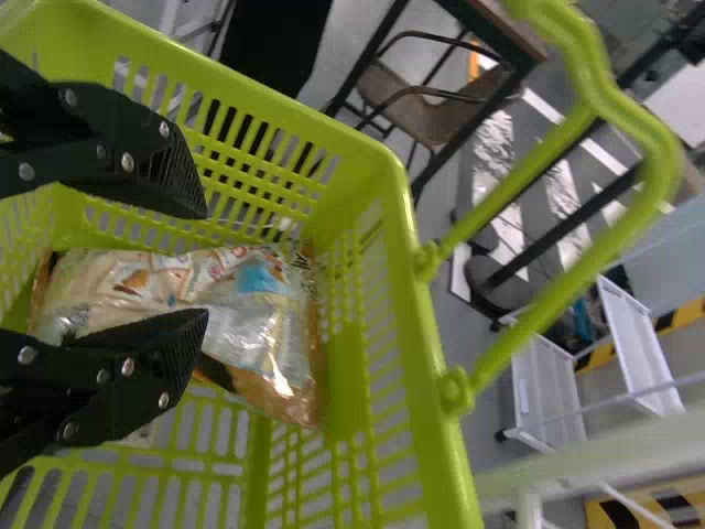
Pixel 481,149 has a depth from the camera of 2.98 m.
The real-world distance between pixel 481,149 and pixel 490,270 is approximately 1.24 m.
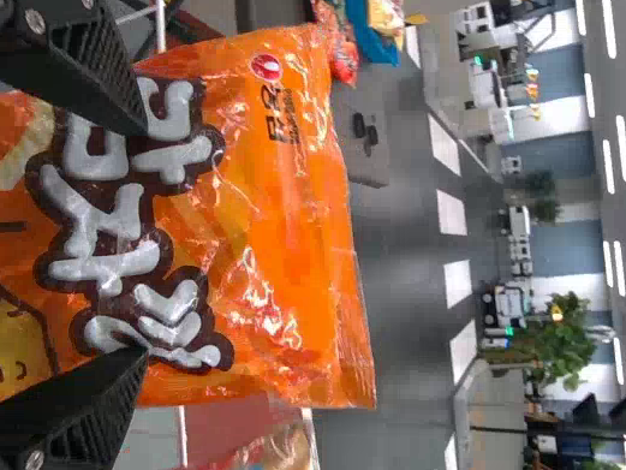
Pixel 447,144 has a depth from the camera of 6.37 m.
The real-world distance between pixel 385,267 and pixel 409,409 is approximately 1.27 m.
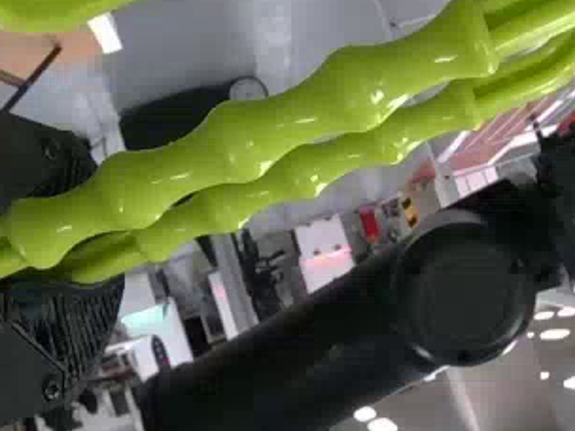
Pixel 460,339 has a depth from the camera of 0.36 m.
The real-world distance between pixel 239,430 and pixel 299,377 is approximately 0.04 m.
